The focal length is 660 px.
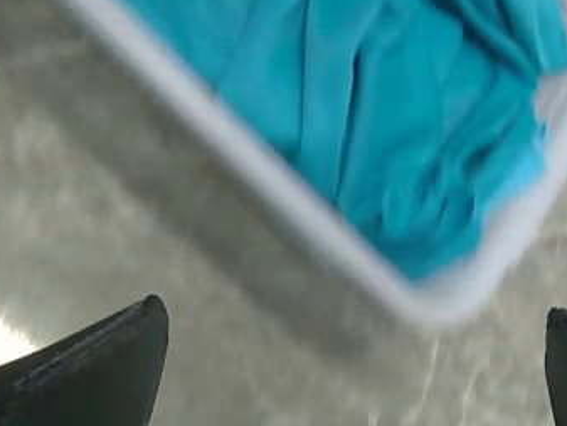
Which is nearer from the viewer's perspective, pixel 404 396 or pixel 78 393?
pixel 78 393

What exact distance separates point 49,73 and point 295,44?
0.135m

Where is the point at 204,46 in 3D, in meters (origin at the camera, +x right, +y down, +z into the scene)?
(-0.033, -0.072, 0.297)

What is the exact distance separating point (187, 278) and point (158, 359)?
8.24 inches

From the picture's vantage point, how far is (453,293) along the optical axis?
301 mm

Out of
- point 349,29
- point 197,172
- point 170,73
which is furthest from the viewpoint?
point 197,172

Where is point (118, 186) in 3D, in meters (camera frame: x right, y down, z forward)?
(-0.084, -0.013, 0.356)

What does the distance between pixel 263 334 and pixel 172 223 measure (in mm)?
78

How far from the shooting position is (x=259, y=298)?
372 mm

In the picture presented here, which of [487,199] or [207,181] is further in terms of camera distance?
[207,181]

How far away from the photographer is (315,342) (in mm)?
379

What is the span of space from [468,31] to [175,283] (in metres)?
0.229

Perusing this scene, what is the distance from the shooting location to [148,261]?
0.353 m

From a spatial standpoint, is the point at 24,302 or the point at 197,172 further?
the point at 197,172

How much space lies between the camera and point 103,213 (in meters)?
0.350

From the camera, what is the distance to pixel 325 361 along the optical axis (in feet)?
1.241

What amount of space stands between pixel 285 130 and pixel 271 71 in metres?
0.026

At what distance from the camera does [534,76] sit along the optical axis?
398mm

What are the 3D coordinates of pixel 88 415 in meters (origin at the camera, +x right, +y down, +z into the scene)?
(-0.032, 0.034, 0.115)

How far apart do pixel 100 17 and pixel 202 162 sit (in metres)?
0.125

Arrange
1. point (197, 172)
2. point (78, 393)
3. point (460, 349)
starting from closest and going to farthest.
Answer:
1. point (78, 393)
2. point (197, 172)
3. point (460, 349)

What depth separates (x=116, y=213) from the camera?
0.353m

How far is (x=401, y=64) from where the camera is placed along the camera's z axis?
32.2 cm
